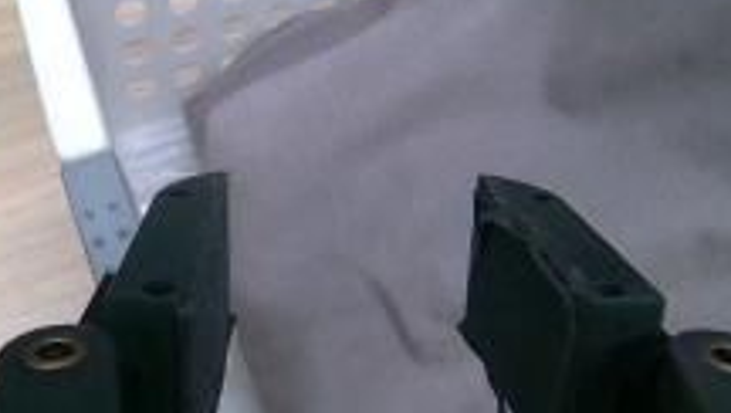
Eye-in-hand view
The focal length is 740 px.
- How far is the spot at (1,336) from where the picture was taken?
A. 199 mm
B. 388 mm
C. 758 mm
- A
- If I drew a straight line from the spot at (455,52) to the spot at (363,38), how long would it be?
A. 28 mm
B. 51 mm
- A
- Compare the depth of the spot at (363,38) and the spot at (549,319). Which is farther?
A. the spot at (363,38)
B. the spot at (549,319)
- A
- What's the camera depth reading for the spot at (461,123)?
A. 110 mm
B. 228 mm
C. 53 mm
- B
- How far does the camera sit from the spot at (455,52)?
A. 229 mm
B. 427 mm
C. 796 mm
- A
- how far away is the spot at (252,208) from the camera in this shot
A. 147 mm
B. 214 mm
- B
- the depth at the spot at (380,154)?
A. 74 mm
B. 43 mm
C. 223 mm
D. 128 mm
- C
